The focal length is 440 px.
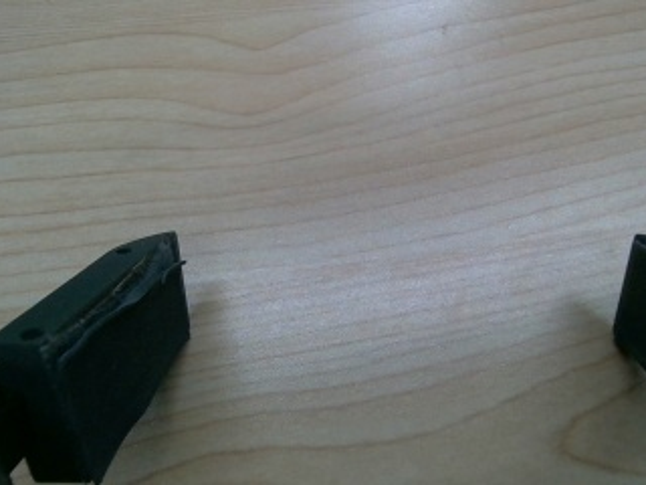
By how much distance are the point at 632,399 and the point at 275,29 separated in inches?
7.26

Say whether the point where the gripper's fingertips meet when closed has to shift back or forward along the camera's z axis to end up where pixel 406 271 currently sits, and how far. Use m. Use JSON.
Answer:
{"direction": "forward", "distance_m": 0.024}

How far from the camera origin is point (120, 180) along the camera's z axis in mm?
160

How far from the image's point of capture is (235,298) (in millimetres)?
138

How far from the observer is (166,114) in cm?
17.1

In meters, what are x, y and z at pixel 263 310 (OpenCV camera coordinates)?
(-0.018, 0.021, 0.136)

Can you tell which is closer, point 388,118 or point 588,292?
point 588,292

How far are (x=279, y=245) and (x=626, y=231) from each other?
0.114 m

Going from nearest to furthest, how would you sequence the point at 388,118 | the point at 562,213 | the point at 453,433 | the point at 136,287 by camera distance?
the point at 136,287 < the point at 453,433 < the point at 562,213 < the point at 388,118

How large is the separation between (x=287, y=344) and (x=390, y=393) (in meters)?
0.033

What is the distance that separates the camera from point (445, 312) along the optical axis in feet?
0.428

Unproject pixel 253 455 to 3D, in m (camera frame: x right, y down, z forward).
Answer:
(-0.019, 0.058, 0.120)

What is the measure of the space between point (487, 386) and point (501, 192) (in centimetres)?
6.4

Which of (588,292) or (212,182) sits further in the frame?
(212,182)

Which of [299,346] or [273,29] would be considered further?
[273,29]

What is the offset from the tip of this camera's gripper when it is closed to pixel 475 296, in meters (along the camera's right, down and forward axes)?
(0.029, 0.009, 0.019)

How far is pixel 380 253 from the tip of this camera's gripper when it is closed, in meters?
0.028

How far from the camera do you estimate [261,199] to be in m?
0.152

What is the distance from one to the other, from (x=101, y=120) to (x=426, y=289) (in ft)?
0.449

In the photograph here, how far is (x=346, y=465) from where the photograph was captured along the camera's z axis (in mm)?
117

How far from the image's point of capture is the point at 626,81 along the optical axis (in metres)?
0.160

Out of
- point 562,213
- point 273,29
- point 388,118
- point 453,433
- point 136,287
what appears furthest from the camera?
point 273,29

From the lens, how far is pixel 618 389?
0.385 feet

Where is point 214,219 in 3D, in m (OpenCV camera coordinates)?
(-0.036, -0.008, 0.150)

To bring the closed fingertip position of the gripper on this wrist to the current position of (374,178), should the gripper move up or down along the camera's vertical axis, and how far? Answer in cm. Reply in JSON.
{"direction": "up", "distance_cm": 3.0}

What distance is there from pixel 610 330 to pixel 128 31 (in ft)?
0.707

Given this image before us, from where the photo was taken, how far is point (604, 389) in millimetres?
118
